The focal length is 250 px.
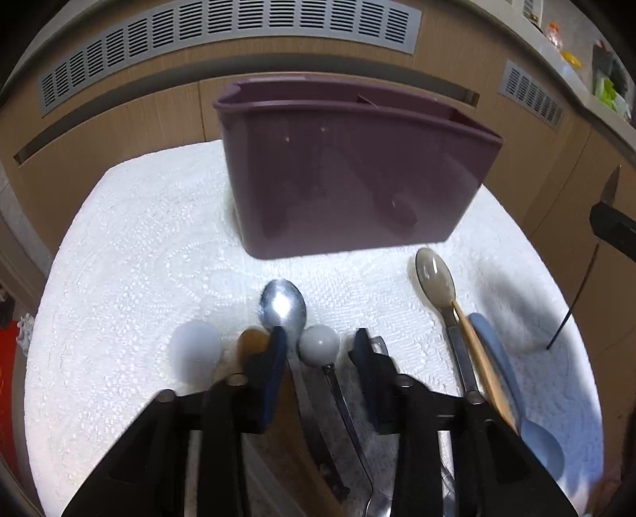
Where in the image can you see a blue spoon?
(542, 445)

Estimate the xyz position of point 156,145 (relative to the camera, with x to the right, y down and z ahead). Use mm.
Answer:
(-239, -181, 267)

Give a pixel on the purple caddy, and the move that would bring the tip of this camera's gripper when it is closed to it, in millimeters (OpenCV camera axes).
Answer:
(349,179), offset (17, -84, -4)

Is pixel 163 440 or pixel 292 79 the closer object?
pixel 163 440

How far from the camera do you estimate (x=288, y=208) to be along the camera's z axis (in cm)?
13.6

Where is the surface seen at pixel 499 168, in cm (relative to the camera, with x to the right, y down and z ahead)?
(40.9, -22.7, 40.5)

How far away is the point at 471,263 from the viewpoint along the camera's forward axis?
0.185 m

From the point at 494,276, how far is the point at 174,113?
42.1cm

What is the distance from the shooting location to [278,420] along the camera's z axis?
0.105m

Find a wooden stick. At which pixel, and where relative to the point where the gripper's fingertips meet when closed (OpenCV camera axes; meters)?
(479, 358), offset (0.105, 0.023, -0.004)

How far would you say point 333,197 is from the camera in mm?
135

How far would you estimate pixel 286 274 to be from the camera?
161 mm

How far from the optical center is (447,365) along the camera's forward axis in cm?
13.0

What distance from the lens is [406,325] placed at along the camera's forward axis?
14.6 centimetres

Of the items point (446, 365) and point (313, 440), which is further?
point (446, 365)

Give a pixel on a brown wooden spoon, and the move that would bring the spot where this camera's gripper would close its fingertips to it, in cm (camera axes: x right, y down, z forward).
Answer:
[252,342], offset (-3.5, 0.4, -0.8)

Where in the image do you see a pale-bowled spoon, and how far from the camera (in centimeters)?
[435, 280], 15.3 centimeters

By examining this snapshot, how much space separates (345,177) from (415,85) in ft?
0.995

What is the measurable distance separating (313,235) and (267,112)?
0.085 m

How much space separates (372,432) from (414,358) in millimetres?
52

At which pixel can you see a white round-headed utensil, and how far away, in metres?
[319,345], 0.116 metres

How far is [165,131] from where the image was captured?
0.840ft

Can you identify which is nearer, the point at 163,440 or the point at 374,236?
the point at 163,440
